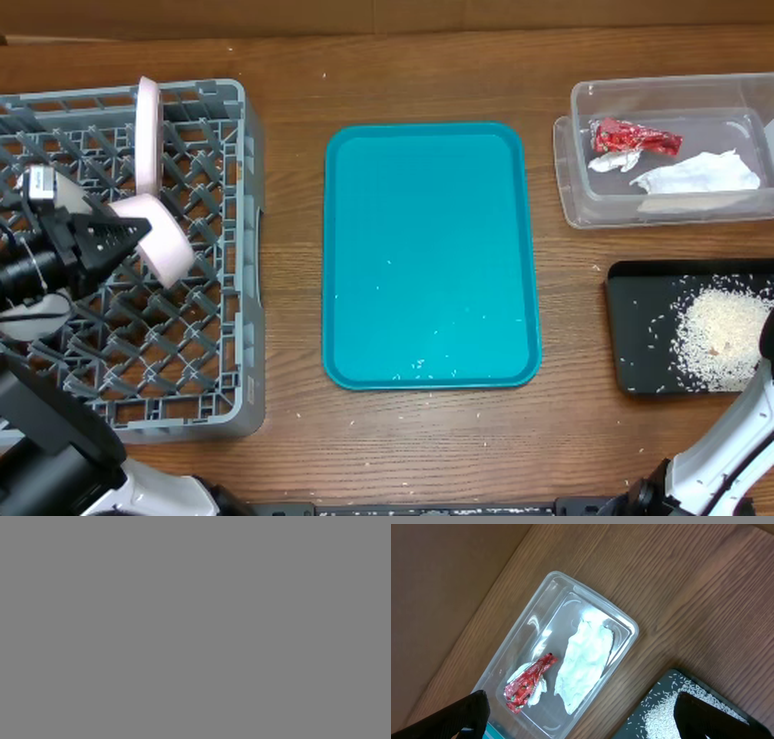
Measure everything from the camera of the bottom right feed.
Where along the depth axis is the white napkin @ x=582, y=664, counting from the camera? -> approximately 40.2 cm
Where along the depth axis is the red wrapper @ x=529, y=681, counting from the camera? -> approximately 40.0 cm
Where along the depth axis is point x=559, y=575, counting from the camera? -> approximately 33.3 cm
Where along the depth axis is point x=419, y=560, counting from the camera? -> approximately 32.9 cm
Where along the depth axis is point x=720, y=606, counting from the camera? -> approximately 35.6 cm
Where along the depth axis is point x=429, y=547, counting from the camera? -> approximately 33.0 cm
